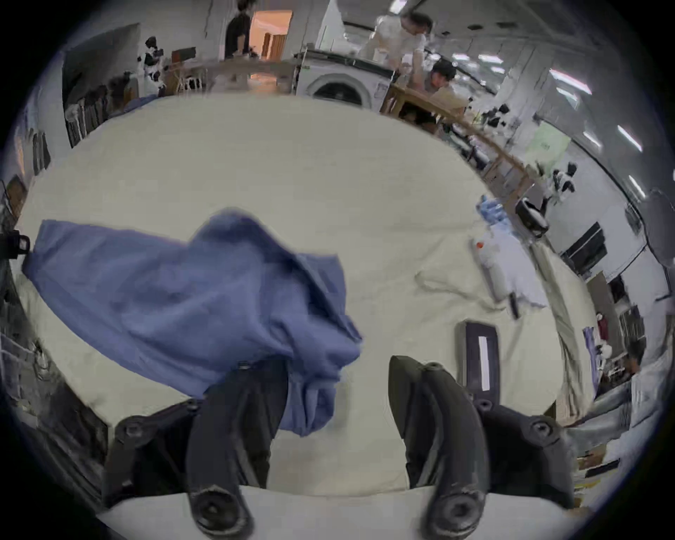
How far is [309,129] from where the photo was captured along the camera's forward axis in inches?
16.22

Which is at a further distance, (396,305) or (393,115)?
(393,115)

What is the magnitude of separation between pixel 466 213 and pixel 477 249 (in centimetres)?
14.2

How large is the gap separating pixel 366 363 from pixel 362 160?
0.375 m

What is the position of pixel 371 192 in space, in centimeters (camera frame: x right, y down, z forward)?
(5.6, -12.9, 31.2)

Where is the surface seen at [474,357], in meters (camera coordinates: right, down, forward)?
(0.169, 0.106, 0.193)

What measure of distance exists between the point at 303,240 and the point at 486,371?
0.921 feet

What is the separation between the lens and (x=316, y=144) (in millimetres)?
366

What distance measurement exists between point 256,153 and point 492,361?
0.493 meters

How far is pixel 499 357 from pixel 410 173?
1.327 ft

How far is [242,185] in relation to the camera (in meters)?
0.248

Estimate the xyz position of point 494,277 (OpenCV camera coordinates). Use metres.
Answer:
(0.262, 0.013, 0.266)

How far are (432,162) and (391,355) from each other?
589 millimetres

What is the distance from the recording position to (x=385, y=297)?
213mm

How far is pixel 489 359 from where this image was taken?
0.640 feet

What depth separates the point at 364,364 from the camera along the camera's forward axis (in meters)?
0.171

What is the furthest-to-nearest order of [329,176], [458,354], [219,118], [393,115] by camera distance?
1. [393,115]
2. [219,118]
3. [329,176]
4. [458,354]

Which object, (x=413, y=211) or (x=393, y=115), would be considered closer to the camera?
(x=413, y=211)

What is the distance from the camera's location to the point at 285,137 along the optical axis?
0.356 metres

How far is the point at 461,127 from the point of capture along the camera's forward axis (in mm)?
1025

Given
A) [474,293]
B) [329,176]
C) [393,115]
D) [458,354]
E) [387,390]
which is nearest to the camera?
[387,390]

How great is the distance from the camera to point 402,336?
7.61 inches

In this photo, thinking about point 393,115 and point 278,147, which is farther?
point 393,115
